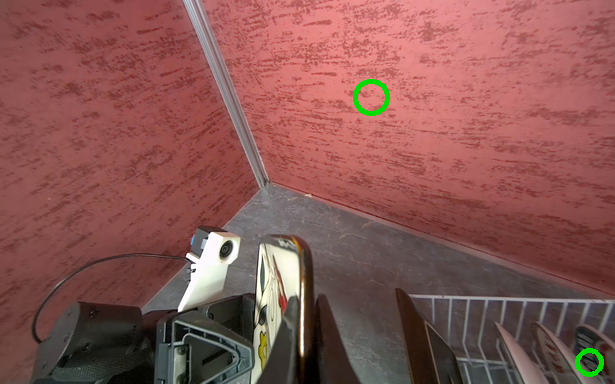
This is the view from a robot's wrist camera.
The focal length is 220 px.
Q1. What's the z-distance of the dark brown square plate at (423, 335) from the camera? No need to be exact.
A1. Its depth is about 26 centimetres.

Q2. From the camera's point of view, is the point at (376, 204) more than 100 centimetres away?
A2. No

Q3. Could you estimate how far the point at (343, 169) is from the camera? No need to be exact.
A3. Estimated at 62 centimetres.

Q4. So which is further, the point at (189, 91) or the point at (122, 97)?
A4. The point at (189, 91) is farther.

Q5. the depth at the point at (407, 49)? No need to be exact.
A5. Depth: 36 centimetres.

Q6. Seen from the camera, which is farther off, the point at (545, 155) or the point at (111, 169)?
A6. It would be the point at (111, 169).

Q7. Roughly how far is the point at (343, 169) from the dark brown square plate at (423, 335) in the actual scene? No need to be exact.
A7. My estimate is 42 centimetres.

